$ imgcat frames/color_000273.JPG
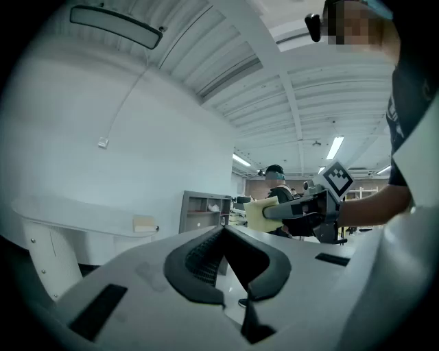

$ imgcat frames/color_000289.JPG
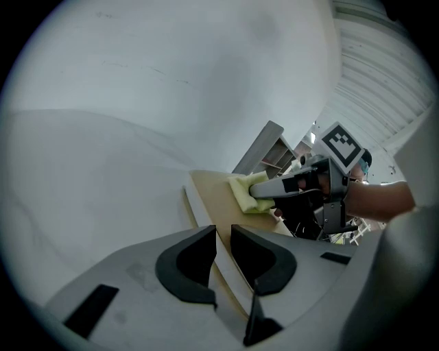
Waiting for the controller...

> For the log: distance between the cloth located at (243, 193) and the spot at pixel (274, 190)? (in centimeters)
5 cm
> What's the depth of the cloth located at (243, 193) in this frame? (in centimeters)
16 cm
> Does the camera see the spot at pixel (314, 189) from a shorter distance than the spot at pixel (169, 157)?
Yes
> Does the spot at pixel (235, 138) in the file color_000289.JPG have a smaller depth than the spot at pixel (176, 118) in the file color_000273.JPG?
Yes
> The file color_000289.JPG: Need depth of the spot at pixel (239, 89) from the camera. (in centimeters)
39 cm
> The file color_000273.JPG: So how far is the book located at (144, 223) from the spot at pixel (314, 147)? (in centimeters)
366 cm
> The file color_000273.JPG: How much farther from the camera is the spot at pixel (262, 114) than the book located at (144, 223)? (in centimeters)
119 cm
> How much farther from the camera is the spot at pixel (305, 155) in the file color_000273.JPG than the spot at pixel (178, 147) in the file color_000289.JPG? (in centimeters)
251 cm
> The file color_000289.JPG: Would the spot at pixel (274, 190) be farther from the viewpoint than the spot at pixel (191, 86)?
No
